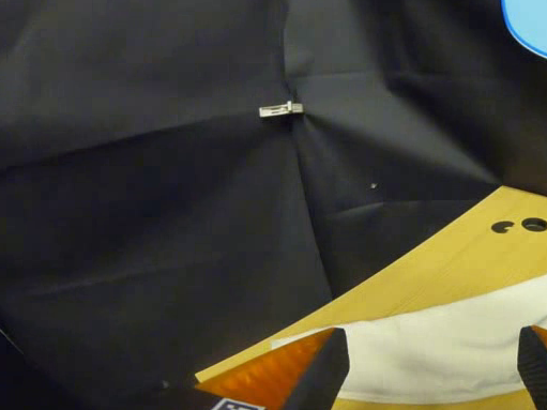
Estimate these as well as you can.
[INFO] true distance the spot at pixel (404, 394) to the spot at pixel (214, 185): 60 cm
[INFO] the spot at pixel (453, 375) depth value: 29 cm
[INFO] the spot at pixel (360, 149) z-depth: 79 cm
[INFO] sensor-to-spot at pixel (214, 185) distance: 77 cm
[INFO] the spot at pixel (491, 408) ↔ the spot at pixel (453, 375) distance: 6 cm
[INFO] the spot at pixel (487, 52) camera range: 49 cm
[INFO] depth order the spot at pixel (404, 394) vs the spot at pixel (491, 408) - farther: the spot at pixel (404, 394)
